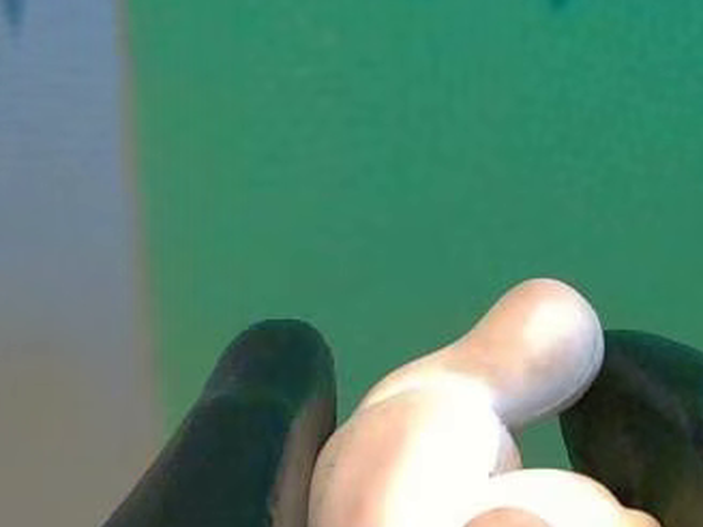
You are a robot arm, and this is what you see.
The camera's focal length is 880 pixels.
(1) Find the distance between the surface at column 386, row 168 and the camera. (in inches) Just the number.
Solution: 9.3
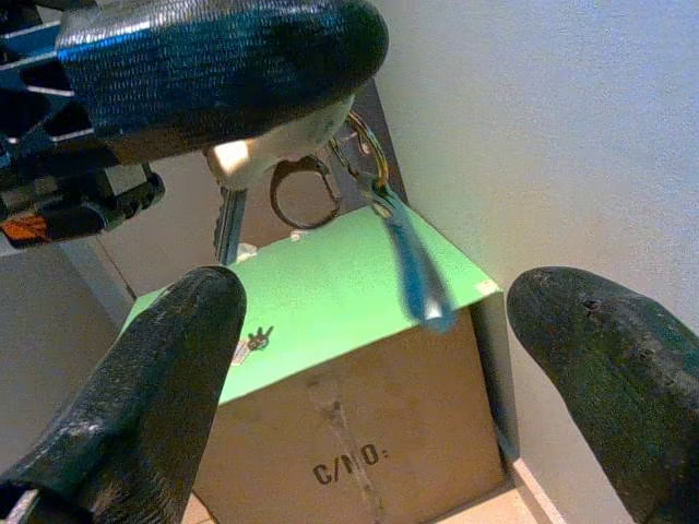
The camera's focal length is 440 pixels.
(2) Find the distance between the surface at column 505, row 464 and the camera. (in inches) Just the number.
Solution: 32.4
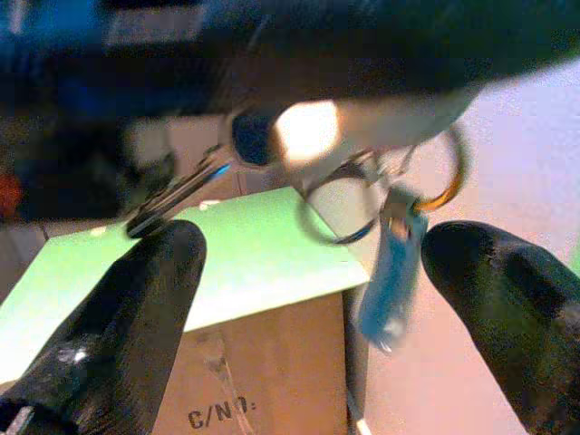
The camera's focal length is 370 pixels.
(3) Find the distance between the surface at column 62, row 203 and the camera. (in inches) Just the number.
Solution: 2.7
